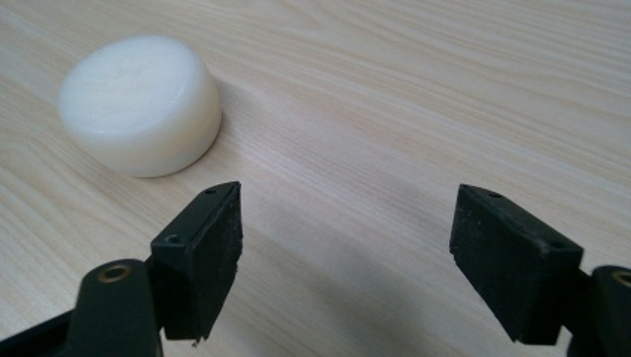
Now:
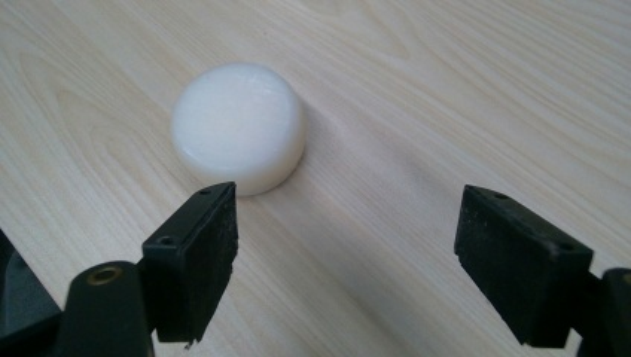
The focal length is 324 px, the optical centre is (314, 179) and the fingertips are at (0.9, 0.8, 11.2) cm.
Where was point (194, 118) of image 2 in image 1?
[83, 90]
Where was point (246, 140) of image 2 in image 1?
[143, 101]
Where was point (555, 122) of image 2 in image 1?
[474, 57]
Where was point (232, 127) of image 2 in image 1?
[127, 91]
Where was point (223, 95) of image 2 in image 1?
[117, 65]
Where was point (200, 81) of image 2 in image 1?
[90, 56]
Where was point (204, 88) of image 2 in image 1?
[96, 61]
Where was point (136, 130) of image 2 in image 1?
[34, 137]
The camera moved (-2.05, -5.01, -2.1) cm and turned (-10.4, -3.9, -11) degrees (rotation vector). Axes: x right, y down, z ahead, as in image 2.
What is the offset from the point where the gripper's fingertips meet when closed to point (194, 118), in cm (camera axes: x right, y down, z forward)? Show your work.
Same point in image 1: (83, 90)
Lens distortion: small
With the camera's turn undone = (83, 90) rotated by (10.4, 3.9, 11) degrees = (125, -15)
Parallax in y = -15 - 118 = -133 px
Pixels from centre = -15 - 179 = -194 px
Depth = (focal length · move down - pixels from centre · move ahead) / parallax = (324 · (-5.01) - (-194) · (-2.1)) / (-133) = (-1623.24 - 407.4) / (-133) = -2030.64 / (-133) = 15.3 cm
Right of the camera = (x - centre x) · depth / focal length = (194 - 314) · 15.3 / 324 = -5.7 cm
Down from the camera = (y - centre y) · depth / focal length = (118 - 179) · 15.3 / 324 = -2.9 cm
Offset = (right, down, depth) - fingertips = (-5.7, -2.9, 15.3) - (0.9, 0.8, 11.2) = (-6.6, -3.7, 4.1) cm
Between the fingers? no
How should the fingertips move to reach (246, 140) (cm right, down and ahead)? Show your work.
Same point in image 1: (143, 101)
Lens distortion: small
With the camera's turn undone = (143, 101) rotated by (10.4, 3.9, 11) degrees = (183, 8)
Parallax in y = 8 - 140 = -132 px
Pixels from centre = 8 - 179 = -171 px
Depth = (focal length · move down - pixels from centre · move ahead) / parallax = (324 · (-5.01) - (-171) · (-2.1)) / (-132) = (-1623.24 - 359.1) / (-132) = -1982.34 / (-132) = 15.0 cm
Right of the camera = (x - centre x) · depth / focal length = (246 - 314) · 15.0 / 324 = -3.1 cm
Down from the camera = (y - centre y) · depth / focal length = (140 - 179) · 15.0 / 324 = -1.8 cm
Offset = (right, down, depth) - fingertips = (-3.1, -1.8, 15.0) - (0.9, 0.8, 11.2) = (-4.0, -2.6, 3.8) cm
Between the fingers? no
